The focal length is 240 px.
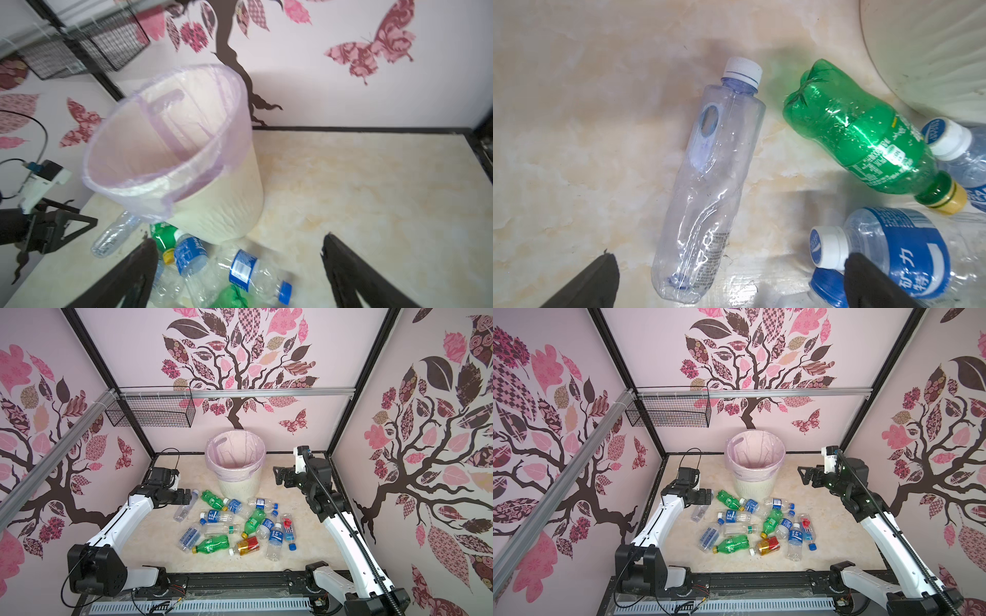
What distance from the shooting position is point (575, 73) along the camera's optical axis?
21.8 centimetres

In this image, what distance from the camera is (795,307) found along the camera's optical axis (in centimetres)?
24.5

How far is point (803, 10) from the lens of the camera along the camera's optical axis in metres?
0.237

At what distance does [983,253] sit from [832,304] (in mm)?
119

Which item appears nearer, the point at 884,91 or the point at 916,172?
the point at 916,172

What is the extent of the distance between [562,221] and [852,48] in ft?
1.045

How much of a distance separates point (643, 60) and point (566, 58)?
7.2 cm

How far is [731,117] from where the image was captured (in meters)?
0.197

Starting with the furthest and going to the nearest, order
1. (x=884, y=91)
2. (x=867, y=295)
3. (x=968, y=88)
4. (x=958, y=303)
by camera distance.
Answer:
(x=884, y=91) > (x=958, y=303) > (x=968, y=88) > (x=867, y=295)

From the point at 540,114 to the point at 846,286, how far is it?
0.267 metres

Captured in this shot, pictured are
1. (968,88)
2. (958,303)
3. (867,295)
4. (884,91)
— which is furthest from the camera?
(884,91)

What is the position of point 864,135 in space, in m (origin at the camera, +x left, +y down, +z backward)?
(-0.093, -0.014, -0.187)

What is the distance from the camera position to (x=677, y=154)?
23.1 cm

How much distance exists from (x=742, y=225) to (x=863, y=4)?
0.233 m

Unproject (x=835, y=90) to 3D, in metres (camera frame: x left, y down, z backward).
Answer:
(-0.073, -0.046, -0.187)

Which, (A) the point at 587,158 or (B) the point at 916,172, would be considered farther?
(A) the point at 587,158

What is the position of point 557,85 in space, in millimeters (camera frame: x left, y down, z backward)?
(171, -61, -217)

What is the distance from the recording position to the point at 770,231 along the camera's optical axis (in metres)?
0.242

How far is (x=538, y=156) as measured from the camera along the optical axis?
8.56 inches

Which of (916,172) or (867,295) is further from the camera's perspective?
(916,172)

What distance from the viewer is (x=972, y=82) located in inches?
6.90

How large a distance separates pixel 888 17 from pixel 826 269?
0.206 meters

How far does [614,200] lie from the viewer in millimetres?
226
